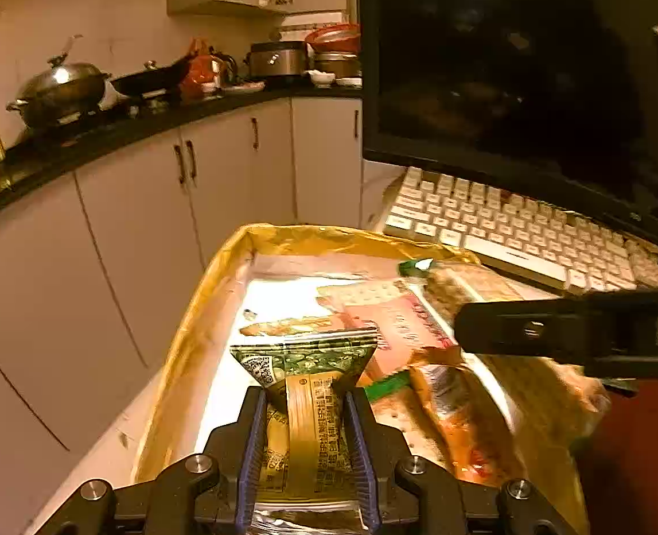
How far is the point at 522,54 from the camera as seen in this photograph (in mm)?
282

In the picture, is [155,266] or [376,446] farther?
[155,266]

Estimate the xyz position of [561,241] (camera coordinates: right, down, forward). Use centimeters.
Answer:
(24.3, -3.3, 31.1)

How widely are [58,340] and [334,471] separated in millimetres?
883

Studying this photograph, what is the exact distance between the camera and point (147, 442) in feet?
0.366

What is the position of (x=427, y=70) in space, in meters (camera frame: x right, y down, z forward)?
(0.110, -0.218, 0.335)

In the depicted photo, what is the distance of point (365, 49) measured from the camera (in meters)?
0.342

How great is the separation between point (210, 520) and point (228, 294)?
178mm

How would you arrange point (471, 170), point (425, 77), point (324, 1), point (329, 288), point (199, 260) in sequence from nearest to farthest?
point (329, 288)
point (425, 77)
point (471, 170)
point (199, 260)
point (324, 1)

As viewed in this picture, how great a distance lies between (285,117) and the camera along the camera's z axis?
1505 millimetres

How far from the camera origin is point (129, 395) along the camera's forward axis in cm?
93.2

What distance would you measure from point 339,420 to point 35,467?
3.358 ft

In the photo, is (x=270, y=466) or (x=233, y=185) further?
(x=233, y=185)

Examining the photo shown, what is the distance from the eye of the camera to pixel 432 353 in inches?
6.22

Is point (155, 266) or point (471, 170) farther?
point (155, 266)

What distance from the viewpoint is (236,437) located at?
0.084m

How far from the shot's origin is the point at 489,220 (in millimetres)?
334

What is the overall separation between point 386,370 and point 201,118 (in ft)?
3.590

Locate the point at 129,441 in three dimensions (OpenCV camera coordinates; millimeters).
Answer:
(-600, 515, 843)

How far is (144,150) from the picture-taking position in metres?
0.841

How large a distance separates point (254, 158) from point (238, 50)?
0.952m

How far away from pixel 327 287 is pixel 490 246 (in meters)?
0.161

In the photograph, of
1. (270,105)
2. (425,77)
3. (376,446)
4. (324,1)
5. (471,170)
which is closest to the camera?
(376,446)
